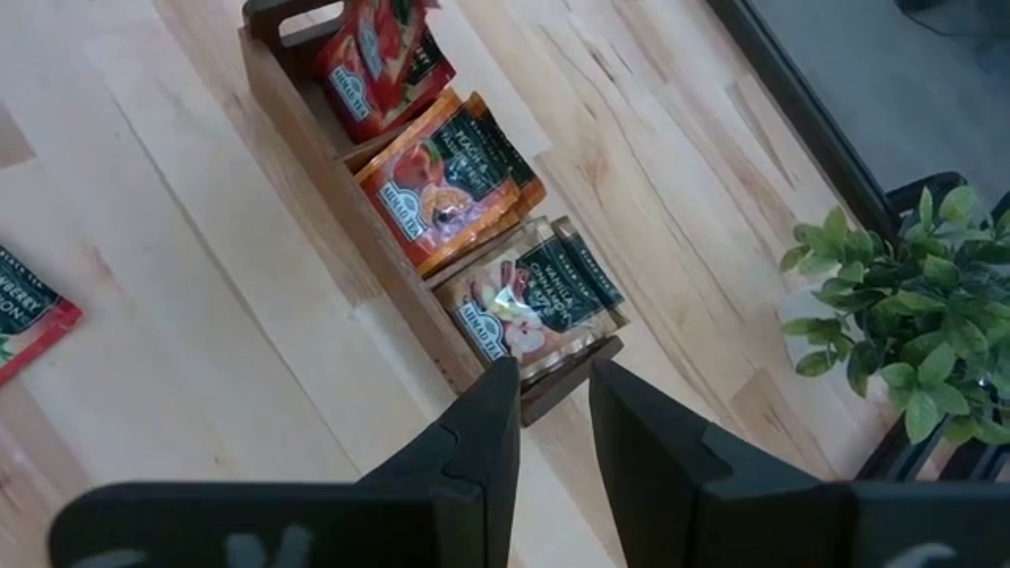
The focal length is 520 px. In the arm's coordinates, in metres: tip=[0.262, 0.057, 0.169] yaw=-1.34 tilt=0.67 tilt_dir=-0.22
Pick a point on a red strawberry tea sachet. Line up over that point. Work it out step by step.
Red strawberry tea sachet: at (40, 314)
Where the gripper would land: (415, 394)
Offset right in the picture ≈ -0.174 m
Offset up in the picture ≈ 0.033 m
Picture right, in the arm's axes = (cos(yaw), sin(yaw)) = (cos(-1.34), sin(-1.34)) = (0.229, -0.973)
Picture up, in the arm's axes = (-sin(yaw), cos(yaw)) = (0.973, 0.229)
Move = offset right × picture right + offset up × picture up = -0.174 × (0.229, -0.973) + 0.033 × (0.973, 0.229) = (-0.008, 0.177) m
Goal = tip + move = (0.262, 0.057) + (-0.008, 0.177) = (0.254, 0.234) m
Length of the move = √((-0.008)² + 0.177²) = 0.177 m
Lined up before moving (within 0.02 m)? 0.177 ≥ 0.02, so no
